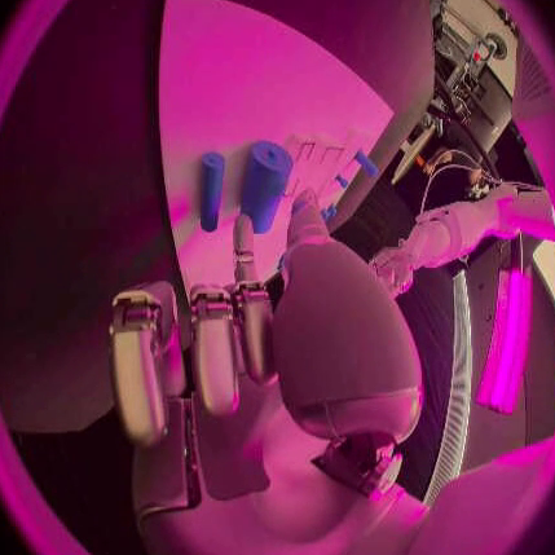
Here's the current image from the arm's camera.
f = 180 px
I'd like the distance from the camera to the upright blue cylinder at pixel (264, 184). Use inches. The scene depth at the upright blue cylinder at pixel (264, 184) is 4.6 in.
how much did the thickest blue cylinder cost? i can't tell its price from a photo.
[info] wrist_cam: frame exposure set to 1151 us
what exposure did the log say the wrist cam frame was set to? the log says it was set to 1151 us.
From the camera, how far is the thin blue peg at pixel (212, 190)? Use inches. The thin blue peg at pixel (212, 190) appears at a camera distance of 4.0 in.
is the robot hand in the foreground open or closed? it's partly open, with a gap between the thumb and the pointing finger while the other fingers are curled.
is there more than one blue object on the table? yes, there are several blue objects on it.
